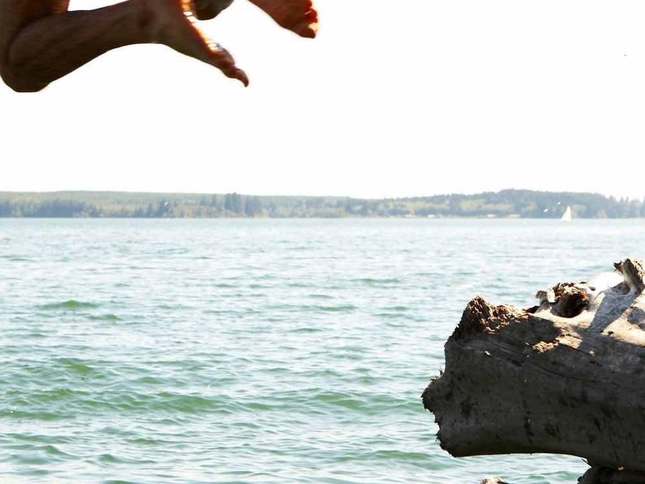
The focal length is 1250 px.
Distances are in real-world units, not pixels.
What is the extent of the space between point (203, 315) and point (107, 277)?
65.3ft

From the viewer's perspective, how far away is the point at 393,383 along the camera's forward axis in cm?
2149

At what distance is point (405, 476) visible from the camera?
1383cm

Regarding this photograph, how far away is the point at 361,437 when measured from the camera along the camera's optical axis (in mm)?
16451

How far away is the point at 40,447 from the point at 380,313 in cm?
2154

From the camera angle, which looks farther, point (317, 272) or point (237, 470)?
point (317, 272)

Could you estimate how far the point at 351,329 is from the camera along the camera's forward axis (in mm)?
31214

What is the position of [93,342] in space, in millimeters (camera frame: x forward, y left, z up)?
(27361, 5062, -2224)

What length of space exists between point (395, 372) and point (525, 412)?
18244mm

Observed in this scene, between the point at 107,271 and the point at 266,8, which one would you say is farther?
the point at 107,271

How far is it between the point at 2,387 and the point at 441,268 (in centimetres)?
4392

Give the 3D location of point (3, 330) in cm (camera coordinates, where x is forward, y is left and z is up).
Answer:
(3009, 778, -215)

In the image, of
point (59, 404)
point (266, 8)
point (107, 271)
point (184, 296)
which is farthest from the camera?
point (107, 271)

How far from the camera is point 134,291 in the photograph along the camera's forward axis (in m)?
45.5

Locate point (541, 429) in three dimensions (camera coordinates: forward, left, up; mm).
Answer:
(4783, -830, -714)

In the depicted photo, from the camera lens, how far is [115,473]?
1383 cm

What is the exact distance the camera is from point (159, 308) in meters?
37.4

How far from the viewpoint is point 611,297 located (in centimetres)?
494

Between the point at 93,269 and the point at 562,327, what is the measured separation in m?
57.2

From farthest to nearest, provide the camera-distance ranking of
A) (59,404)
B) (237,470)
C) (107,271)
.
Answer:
(107,271) → (59,404) → (237,470)

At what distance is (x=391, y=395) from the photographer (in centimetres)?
2009

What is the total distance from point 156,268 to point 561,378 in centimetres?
5881

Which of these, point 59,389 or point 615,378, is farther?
point 59,389
